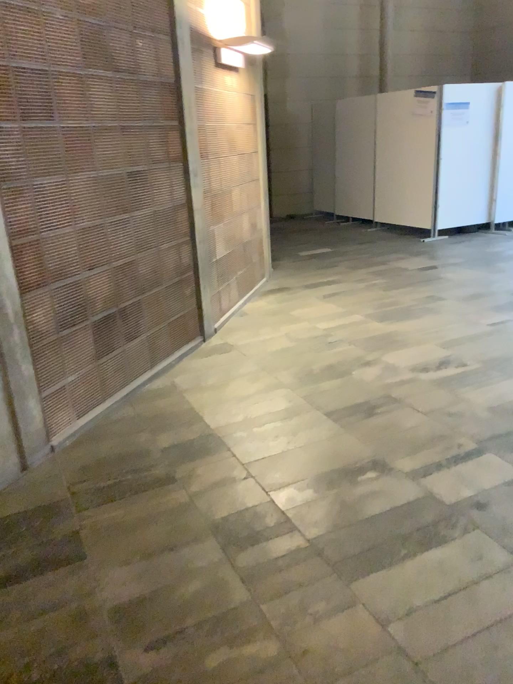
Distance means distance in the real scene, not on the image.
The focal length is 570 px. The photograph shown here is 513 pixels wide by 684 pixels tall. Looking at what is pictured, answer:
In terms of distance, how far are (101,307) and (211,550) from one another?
1.60 meters

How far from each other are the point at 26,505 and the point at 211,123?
10.3 ft

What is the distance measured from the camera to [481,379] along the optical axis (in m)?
3.43

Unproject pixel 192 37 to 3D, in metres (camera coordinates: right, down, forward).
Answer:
(-0.44, -2.09, 3.99)

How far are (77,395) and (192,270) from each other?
1448mm

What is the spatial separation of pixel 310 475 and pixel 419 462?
20.2 inches

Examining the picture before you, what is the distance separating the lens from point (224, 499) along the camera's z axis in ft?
7.97

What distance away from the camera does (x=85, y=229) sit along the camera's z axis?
119 inches

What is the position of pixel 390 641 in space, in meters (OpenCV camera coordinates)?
(0.40, 0.92, 1.70)

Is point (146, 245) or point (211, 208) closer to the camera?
point (146, 245)

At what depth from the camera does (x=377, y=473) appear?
8.38ft

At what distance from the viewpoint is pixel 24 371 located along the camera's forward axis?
2.64 meters

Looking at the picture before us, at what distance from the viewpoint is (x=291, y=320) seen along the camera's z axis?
15.4 feet

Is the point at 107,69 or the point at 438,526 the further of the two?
the point at 107,69

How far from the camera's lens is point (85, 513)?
2.39 metres

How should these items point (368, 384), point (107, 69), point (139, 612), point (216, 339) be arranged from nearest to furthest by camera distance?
point (139, 612)
point (107, 69)
point (368, 384)
point (216, 339)

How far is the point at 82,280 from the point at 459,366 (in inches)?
93.0

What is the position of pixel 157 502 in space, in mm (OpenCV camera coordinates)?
(-418, 717, 2428)

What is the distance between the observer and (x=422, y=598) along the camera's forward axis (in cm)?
185

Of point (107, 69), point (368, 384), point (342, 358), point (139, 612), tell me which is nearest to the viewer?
point (139, 612)

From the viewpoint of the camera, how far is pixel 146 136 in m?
3.46

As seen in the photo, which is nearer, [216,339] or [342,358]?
[342,358]

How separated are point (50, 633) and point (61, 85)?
2.38 meters
